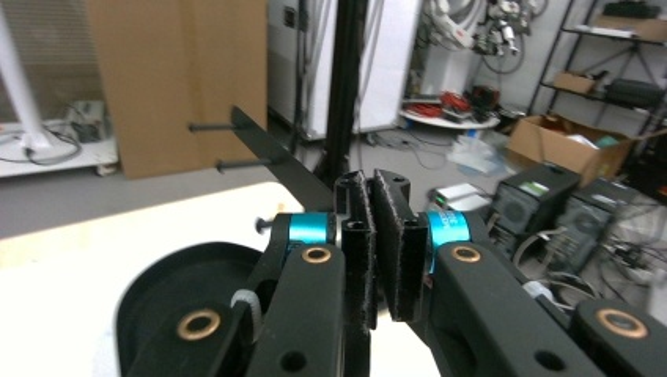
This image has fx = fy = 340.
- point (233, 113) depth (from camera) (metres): 0.28
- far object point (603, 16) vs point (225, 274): point (603, 16)
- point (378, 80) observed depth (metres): 2.26
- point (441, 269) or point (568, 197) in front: point (441, 269)
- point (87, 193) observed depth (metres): 1.56
